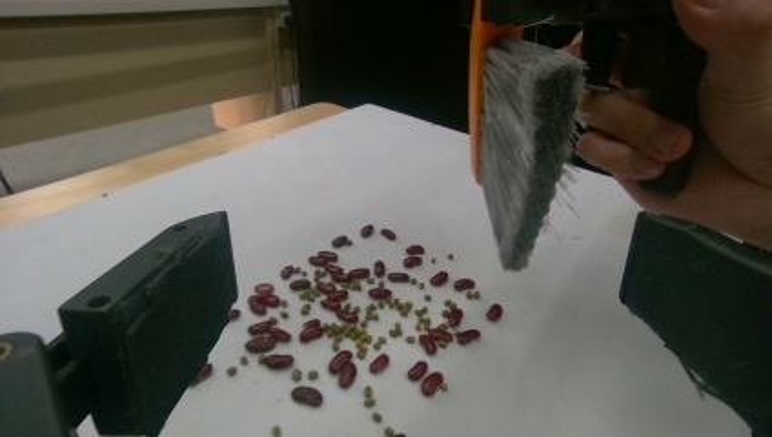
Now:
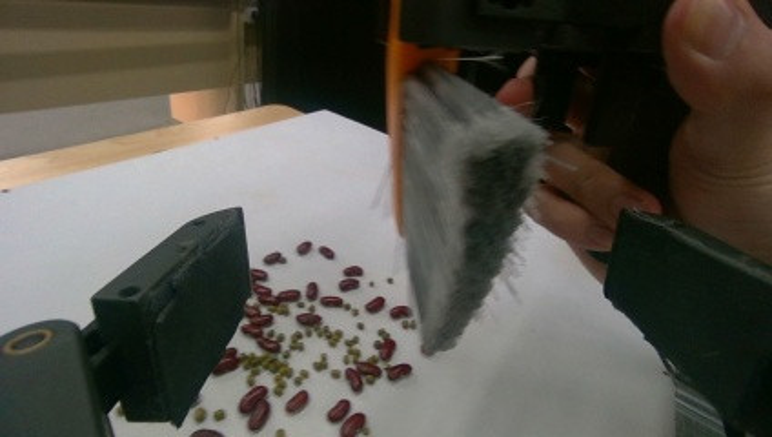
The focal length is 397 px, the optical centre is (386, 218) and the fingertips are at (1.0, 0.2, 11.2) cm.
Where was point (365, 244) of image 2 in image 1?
[422, 225]
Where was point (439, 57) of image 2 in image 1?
[510, 29]
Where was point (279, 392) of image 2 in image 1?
[362, 356]
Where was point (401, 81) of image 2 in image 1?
[482, 50]
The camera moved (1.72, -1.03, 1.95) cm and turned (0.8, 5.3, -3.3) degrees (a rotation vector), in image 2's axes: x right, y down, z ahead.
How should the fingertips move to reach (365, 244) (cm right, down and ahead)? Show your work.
Same point in image 1: (422, 225)
Lens distortion: small
Without the rotation = (422, 225) rotated by (-0.8, -5.3, 3.3) degrees = (385, 232)
Disparity in x = 385 − 365 = 20 px
Pixels from centre = 385 − 386 = -1 px
Depth = (focal length × move right − pixels from centre × move ahead) ÷ disparity = (397 × 1.72 − (-1) × 1.95) ÷ 20 = (682.84 − (-1.95)) ÷ 20 = 684.79 ÷ 20 = 34.2 cm
Right of the camera = (x − centre x) × depth ÷ focal length = (365 − 386) × 34.2 ÷ 397 = -1.8 cm
Down from the camera = (y − centre y) × depth ÷ focal length = (244 − 218) × 34.2 ÷ 397 = 2.2 cm
Offset = (right, down, depth) − fingertips = (-1.8, 2.2, 34.2) − (1.0, 0.2, 11.2) = (-2.8, 2.0, 23.0) cm
Between the fingers? no
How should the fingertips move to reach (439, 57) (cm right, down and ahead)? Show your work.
Same point in image 1: (510, 29)
Lens distortion: small
Without the rotation = (510, 29) rotated by (-0.8, -5.3, 3.3) degrees = (480, 47)
Disparity in x = 480 − 439 = 41 px
Pixels from centre = 480 − 386 = 94 px
Depth = (focal length × move right − pixels from centre × move ahead) ÷ disparity = (397 × 1.72 − 94 × 1.95) ÷ 41 = (682.84 − 183.3) ÷ 41 = 499.54 ÷ 41 = 12.2 cm
Right of the camera = (x − centre x) × depth ÷ focal length = (439 − 386) × 12.2 ÷ 397 = 1.6 cm
Down from the camera = (y − centre y) × depth ÷ focal length = (57 − 218) × 12.2 ÷ 397 = -4.9 cm
Offset = (right, down, depth) − fingertips = (1.6, -4.9, 12.2) − (1.0, 0.2, 11.2) = (0.6, -5.1, 1.0) cm
Between the fingers? no
